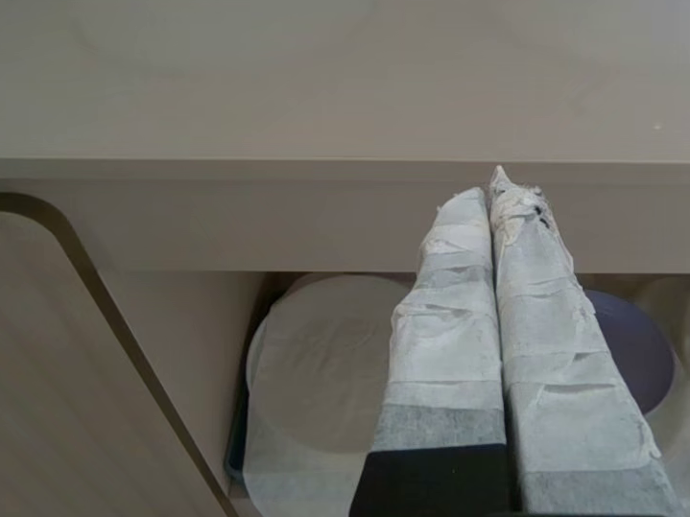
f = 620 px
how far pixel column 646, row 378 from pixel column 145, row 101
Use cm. The real-world distance between pixel column 646, row 378 and pixel column 145, row 101 is approximately 57.0 centimetres.
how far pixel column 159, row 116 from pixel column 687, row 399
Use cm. The real-world distance between pixel column 159, row 116 and pixel column 687, row 399 is approximately 60.5 centimetres.
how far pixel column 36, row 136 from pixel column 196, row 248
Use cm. The real-world distance between pixel column 36, row 136 and pixel column 196, row 248 is approximately 10.4 centimetres.
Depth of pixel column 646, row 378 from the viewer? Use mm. The depth of pixel column 646, row 378 is 647 millimetres.
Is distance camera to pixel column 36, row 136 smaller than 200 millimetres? No.
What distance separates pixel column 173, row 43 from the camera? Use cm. The depth of pixel column 173, row 43 is 42.2 centimetres.
